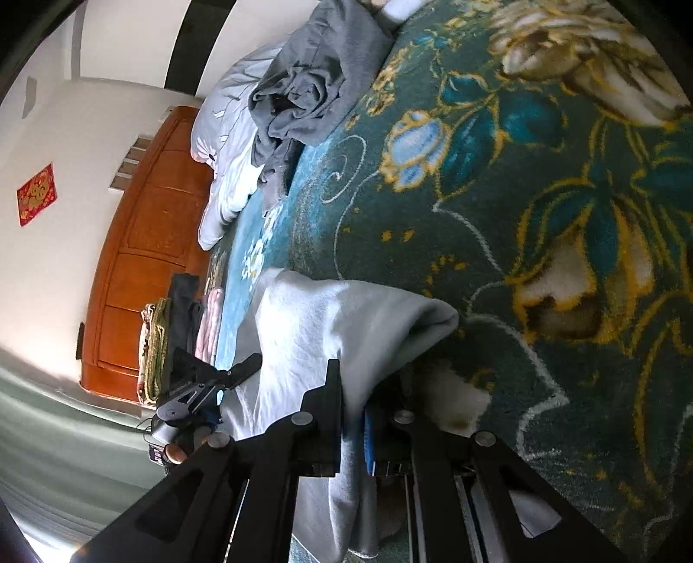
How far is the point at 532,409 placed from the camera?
0.073 metres

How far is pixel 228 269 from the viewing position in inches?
27.98

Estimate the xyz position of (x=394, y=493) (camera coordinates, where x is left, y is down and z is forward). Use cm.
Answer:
(-2.6, 10.6, 11.4)

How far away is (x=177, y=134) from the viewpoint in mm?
1118

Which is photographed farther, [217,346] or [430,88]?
[217,346]

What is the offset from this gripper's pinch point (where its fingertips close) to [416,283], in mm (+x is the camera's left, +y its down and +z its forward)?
(-36, -44, 8)

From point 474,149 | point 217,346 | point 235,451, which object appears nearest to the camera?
point 235,451

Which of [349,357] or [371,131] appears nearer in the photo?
[349,357]

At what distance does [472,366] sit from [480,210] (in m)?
0.072

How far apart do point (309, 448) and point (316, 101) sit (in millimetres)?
417

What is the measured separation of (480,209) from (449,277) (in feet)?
0.121

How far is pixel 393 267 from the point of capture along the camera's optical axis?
15.5 cm

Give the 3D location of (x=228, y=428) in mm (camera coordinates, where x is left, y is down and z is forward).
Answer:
(135, 149, 258)

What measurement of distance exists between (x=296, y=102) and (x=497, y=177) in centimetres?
37.2

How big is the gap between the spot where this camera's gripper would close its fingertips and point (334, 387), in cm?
2.9

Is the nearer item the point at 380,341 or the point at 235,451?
the point at 235,451

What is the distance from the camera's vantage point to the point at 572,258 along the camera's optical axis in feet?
0.230

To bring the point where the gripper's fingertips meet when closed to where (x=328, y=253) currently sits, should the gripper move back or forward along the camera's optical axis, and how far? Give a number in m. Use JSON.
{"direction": "forward", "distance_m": 0.101}

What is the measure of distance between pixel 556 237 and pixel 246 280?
51.0 cm

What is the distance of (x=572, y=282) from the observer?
0.227 feet

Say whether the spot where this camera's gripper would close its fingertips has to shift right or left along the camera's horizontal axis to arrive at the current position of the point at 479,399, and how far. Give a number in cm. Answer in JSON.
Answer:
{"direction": "right", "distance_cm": 5.4}

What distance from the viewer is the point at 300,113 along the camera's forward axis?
33.9cm

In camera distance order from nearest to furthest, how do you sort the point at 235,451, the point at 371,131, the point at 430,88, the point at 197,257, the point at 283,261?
the point at 235,451, the point at 430,88, the point at 371,131, the point at 283,261, the point at 197,257

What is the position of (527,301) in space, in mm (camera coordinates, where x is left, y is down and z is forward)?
(-70, 1, 85)

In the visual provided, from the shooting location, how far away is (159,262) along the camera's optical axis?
101.8 centimetres

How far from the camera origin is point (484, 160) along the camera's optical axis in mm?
110

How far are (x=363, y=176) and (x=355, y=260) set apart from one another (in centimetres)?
8.1
